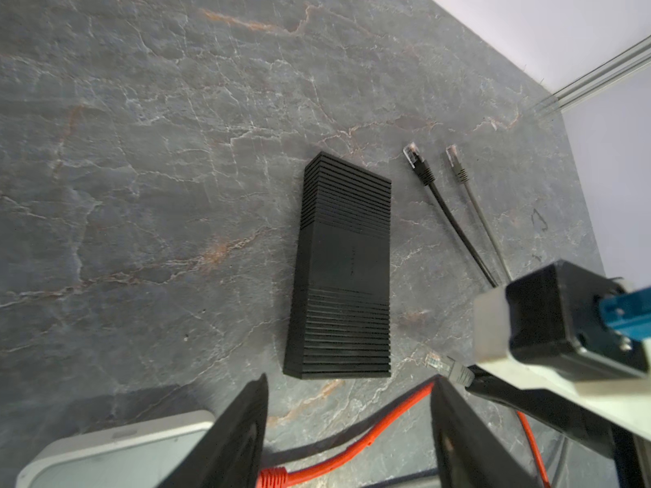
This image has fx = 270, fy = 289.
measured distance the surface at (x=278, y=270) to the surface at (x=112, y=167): 10.7 cm
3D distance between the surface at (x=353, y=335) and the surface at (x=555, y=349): 11.1 cm
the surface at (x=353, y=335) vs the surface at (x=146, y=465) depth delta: 5.3 cm
